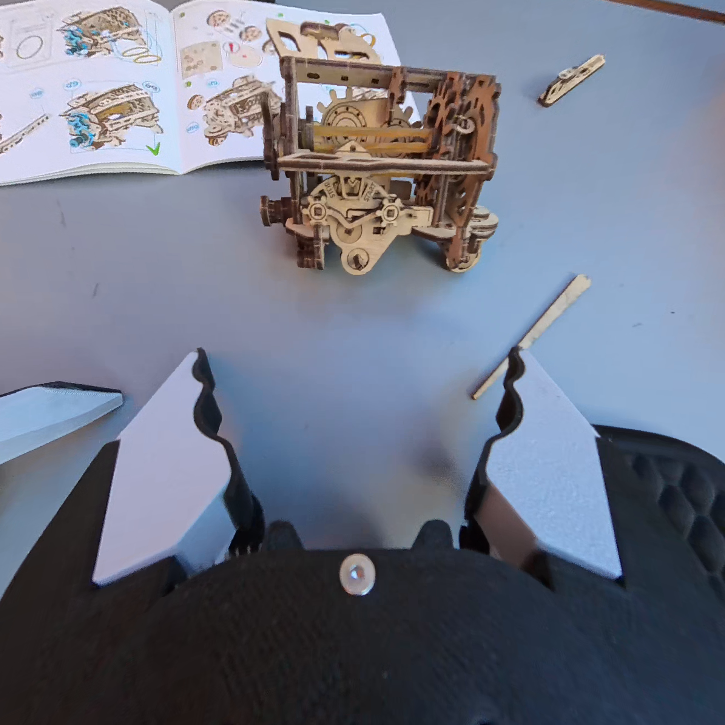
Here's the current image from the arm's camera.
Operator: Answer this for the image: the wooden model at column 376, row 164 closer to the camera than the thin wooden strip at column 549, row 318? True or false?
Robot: True.
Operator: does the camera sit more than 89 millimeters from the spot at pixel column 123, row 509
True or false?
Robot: False.
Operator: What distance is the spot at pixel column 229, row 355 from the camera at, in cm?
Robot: Roughly 14.6 centimeters.
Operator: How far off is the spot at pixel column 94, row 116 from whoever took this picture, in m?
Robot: Roughly 0.169 meters.
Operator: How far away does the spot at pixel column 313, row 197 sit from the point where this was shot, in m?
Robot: Roughly 0.117 meters.
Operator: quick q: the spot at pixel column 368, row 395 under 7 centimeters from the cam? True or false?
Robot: False.
